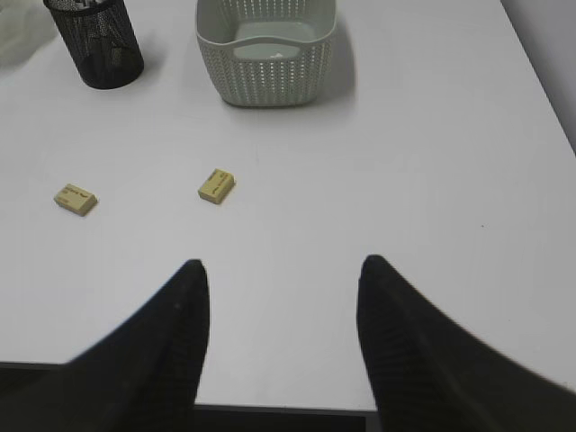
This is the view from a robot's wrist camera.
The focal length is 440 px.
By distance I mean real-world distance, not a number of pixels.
distance from the spot at (x=175, y=119) to the spot at (x=370, y=363) is roughly 42.4 centimetres
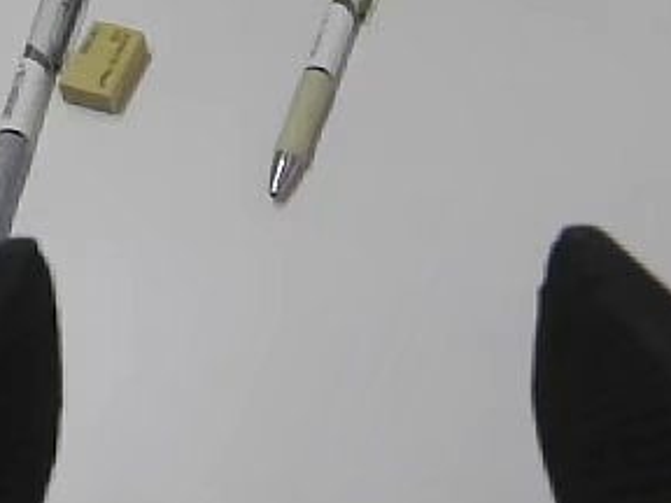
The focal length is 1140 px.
distance from the spot at (x=404, y=357) to the spot at (x=602, y=159) is roughly 10.5 centimetres
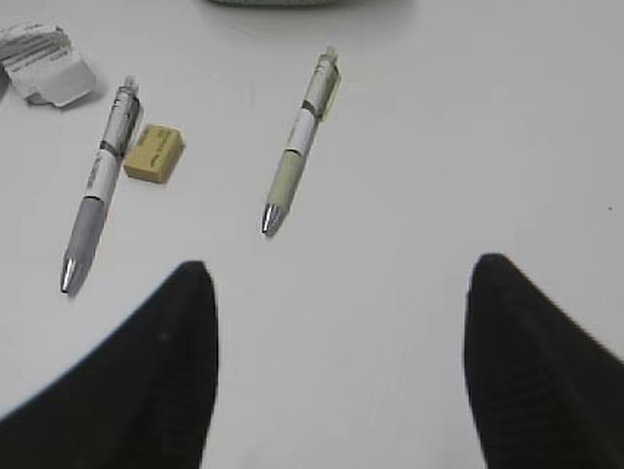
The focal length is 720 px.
distance from the spot at (x=353, y=466) to the spot at (x=396, y=463) is roughly 1.9 centimetres
